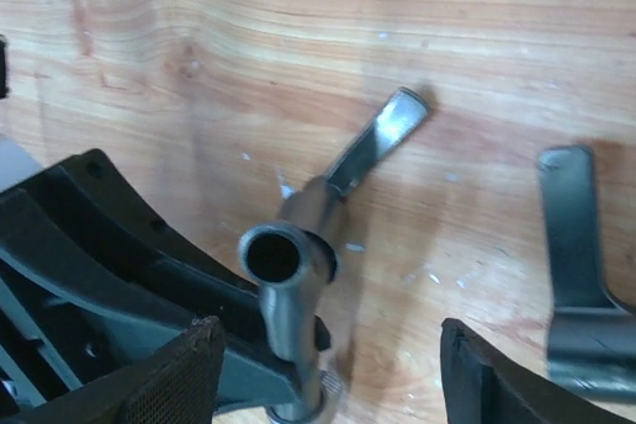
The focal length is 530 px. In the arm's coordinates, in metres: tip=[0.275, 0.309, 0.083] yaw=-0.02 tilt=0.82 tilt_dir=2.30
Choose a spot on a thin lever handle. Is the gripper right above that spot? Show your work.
Thin lever handle: pixel (401, 115)
Spot straight below the gripper: (445, 271)
Error right in the picture ≈ -0.016 m
Error up in the picture ≈ 0.057 m
Picture right, in the arm's axes = (cos(yaw), sin(yaw)) = (cos(-0.02), sin(-0.02)) = (1.000, -0.020)
Picture up, in the arm's axes = (-sin(yaw), cos(yaw)) = (0.020, 1.000)
Move = error right × picture right + error up × picture up = -0.016 × (1.000, -0.020) + 0.057 × (0.020, 1.000) = (-0.015, 0.057) m
New position = tip + move = (0.275, 0.309) + (-0.015, 0.057) = (0.260, 0.366) m
Length of the move = √((-0.015)² + 0.057²) = 0.059 m
Lined up (within 0.02 m)? 0.059 ≥ 0.02, so no
